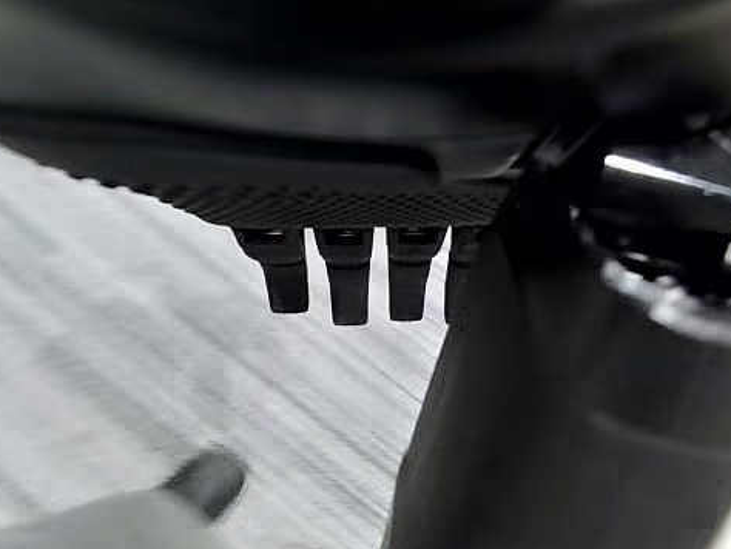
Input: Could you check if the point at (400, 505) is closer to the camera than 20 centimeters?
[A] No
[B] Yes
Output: [B] Yes
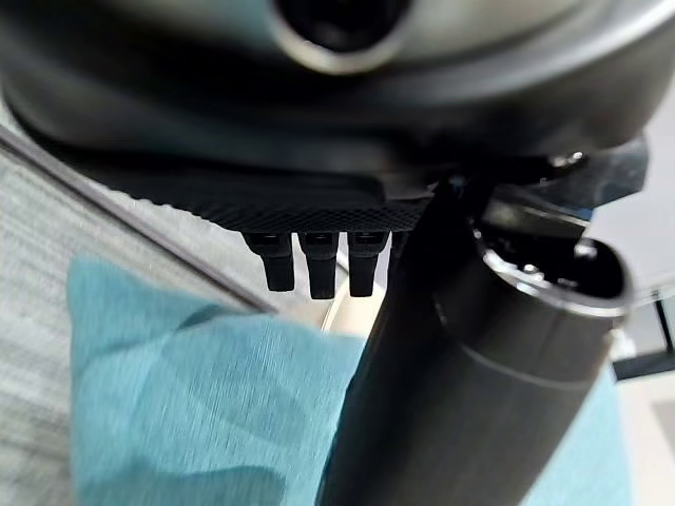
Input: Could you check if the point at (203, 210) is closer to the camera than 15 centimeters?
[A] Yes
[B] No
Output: [A] Yes
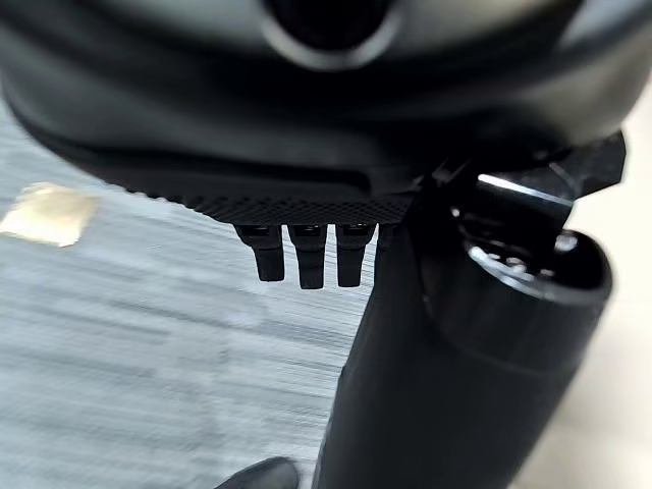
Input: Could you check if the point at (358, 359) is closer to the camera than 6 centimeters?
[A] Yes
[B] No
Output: [B] No
